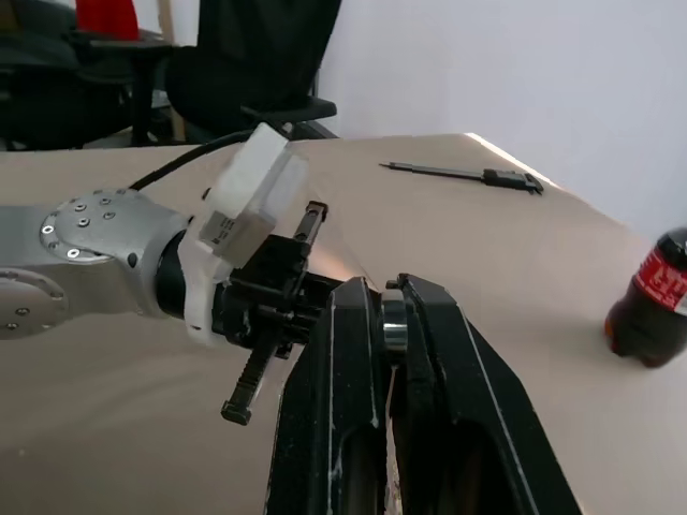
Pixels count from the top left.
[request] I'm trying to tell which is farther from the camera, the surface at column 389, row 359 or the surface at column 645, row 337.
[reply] The surface at column 645, row 337
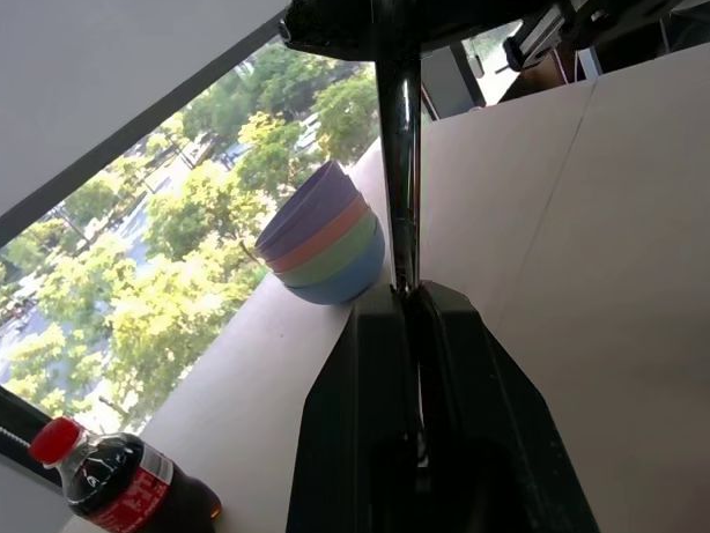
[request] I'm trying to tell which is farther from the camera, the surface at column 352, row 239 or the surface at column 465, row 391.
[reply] The surface at column 352, row 239
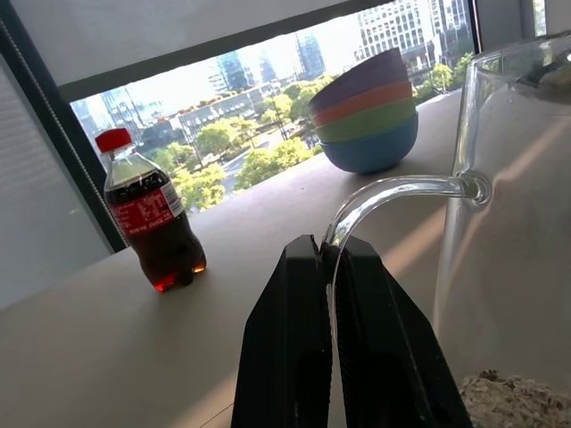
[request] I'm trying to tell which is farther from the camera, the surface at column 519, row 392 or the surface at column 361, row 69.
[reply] The surface at column 361, row 69
